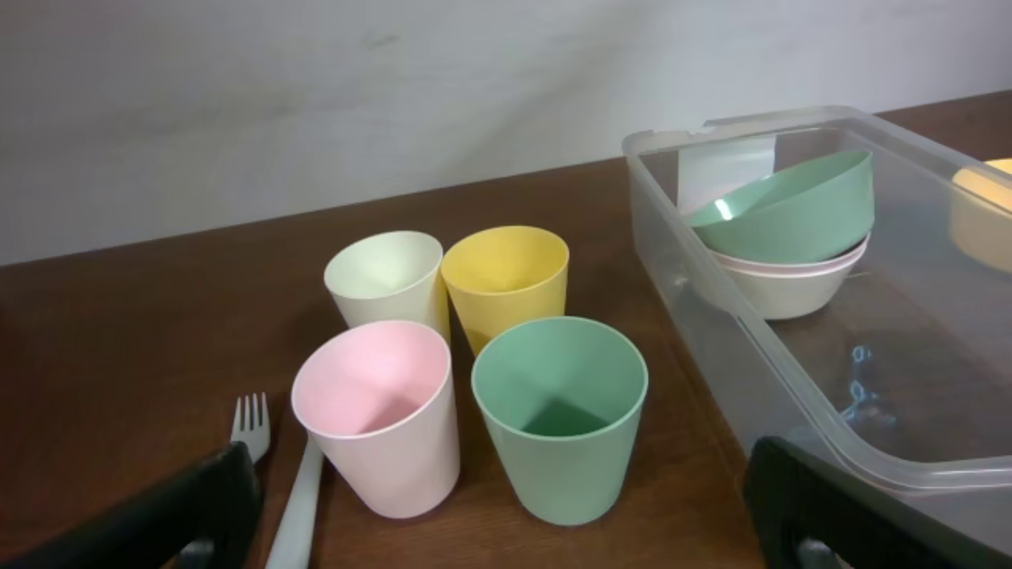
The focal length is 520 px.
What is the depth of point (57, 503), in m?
0.30
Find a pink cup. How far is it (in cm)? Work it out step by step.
Position in the image: (373, 408)
Edge pixels: (366, 324), (383, 514)
Size in pixels = √((383 − 366)² + (514 − 324)²) = 191 px
True size ≈ 9.7 cm
Distance = focal length × true size ÷ size in pixels = 520 × 9.7 ÷ 191 = 26.4 cm
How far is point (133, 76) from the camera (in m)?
0.51
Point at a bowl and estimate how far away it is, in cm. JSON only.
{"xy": [796, 215], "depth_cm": 29.6}
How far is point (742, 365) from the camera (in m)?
0.25
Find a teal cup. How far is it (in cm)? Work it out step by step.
Position in the image: (560, 369)
Edge pixels: (536, 320), (610, 508)
Size in pixels = √((610 − 536)² + (508 − 320)²) = 202 px
True size ≈ 9.9 cm
Distance = focal length × true size ÷ size in pixels = 520 × 9.9 ÷ 202 = 25.5 cm
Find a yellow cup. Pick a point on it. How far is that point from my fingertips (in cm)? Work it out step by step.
Where the fingertips would meet: pixel (502, 467), depth ≈ 9.5 cm
Yellow cup: pixel (508, 263), depth ≈ 34.6 cm
Forward = object depth − fingertip depth = 34.6 − 9.5 = 25.1 cm
Right of the fingertips ≈ 0.1 cm
Down from the fingertips ≈ -4.9 cm
Total distance = √(forward² + right² + down²) = √(25.1² + 0.1² + (-4.9)²) = 25.6 cm
